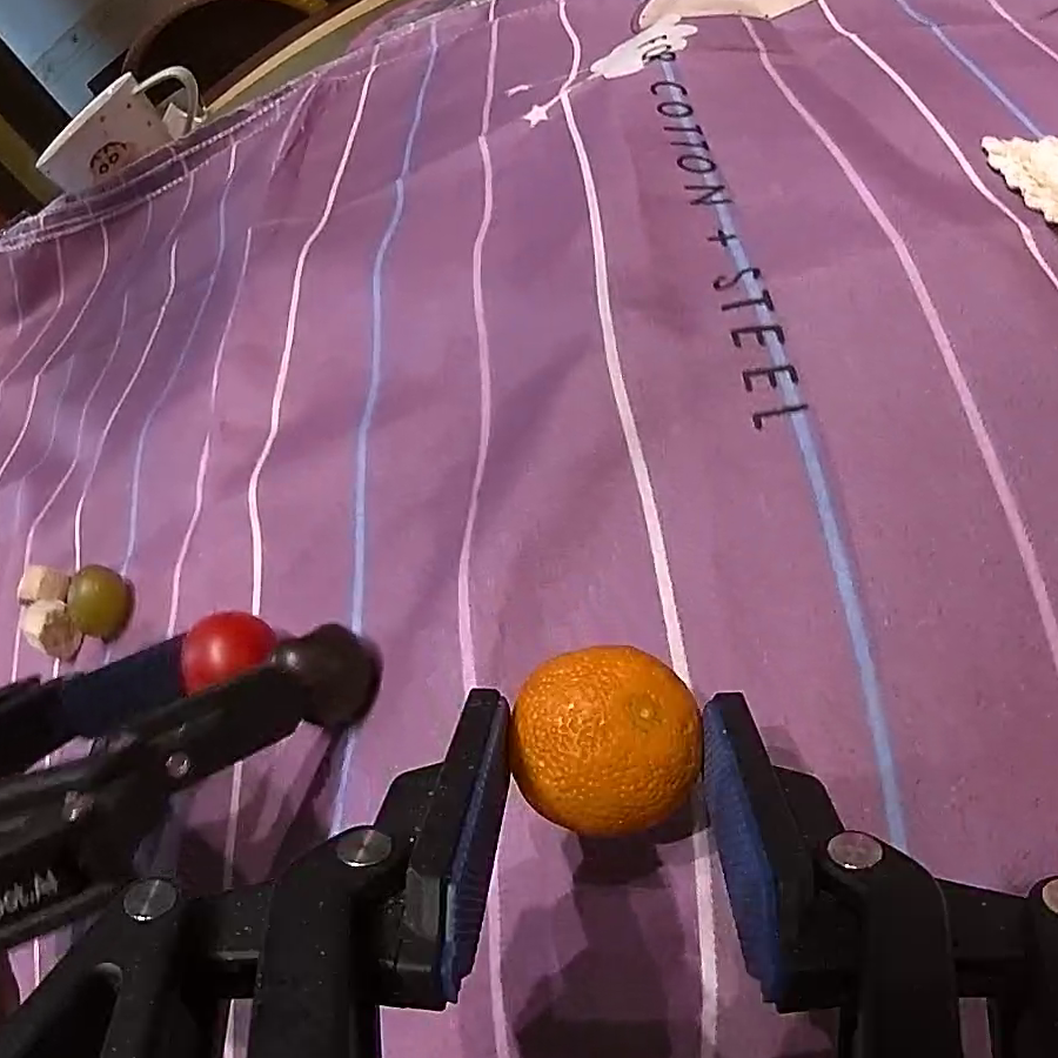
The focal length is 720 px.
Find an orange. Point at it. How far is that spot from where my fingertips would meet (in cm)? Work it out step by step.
Where the fingertips would meet: pixel (605, 720), depth ≈ 12.9 cm
Orange: pixel (607, 728), depth ≈ 11.0 cm
Forward = object depth - fingertip depth = 11.0 - 12.9 = -1.9 cm
Right of the fingertips ≈ 0.0 cm
Down from the fingertips ≈ -0.4 cm
Distance = sqrt(forward^2 + right^2 + down^2) = sqrt((-1.9)^2 + 0.0^2 + (-0.4)^2) = 1.9 cm
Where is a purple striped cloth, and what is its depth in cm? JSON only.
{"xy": [482, 350], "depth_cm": 21.9}
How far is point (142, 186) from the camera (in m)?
0.412
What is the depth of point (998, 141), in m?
0.193
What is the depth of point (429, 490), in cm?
20.2
